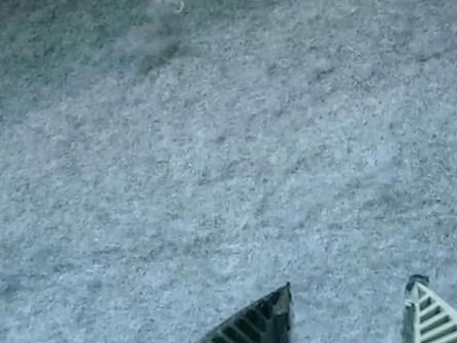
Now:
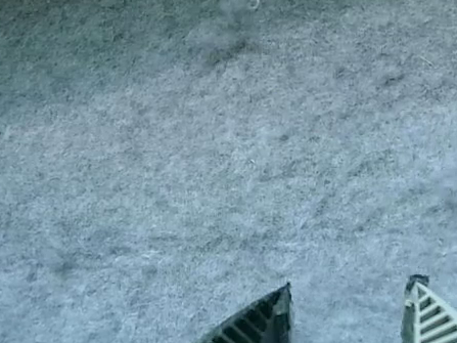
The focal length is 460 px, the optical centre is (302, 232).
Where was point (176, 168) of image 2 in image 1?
[115, 179]
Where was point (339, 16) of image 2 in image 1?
[268, 13]
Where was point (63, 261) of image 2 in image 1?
[7, 284]
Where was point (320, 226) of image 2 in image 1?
[261, 226]
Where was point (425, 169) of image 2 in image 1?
[360, 163]
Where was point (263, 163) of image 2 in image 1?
[201, 166]
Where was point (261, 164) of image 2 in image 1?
[199, 168]
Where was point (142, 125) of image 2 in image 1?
[78, 139]
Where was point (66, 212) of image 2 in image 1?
[7, 234]
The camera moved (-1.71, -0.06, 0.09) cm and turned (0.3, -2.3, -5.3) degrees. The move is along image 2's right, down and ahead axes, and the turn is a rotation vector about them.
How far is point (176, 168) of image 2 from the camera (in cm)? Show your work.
Match in image 1: (115, 179)
Lens distortion: small
With the camera's turn undone = (115, 179) rotated by (-0.3, 2.3, 5.3) degrees = (142, 166)
Shift in x = 142 - 176 = -34 px
Pixels from centre = 142 - 302 = -160 px
Depth = (focal length * move right - pixels from centre * move ahead) / shift = (460 * (-1.71) - (-160) * 0.09) / (-34) = (-786.6 - (-14.4)) / (-34) = -772.2 / (-34) = 22.7 cm
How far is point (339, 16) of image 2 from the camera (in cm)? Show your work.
Match in image 1: (268, 13)
Lens distortion: small
With the camera's turn undone = (268, 13) rotated by (-0.3, 2.3, 5.3) degrees = (307, 15)
Shift in x = 307 - 339 = -32 px
Pixels from centre = 307 - 302 = 5 px
Depth = (focal length * move right - pixels from centre * move ahead) / shift = (460 * (-1.71) - 5 * 0.09) / (-32) = (-786.6 - 0.45) / (-32) = -787.05 / (-32) = 24.6 cm
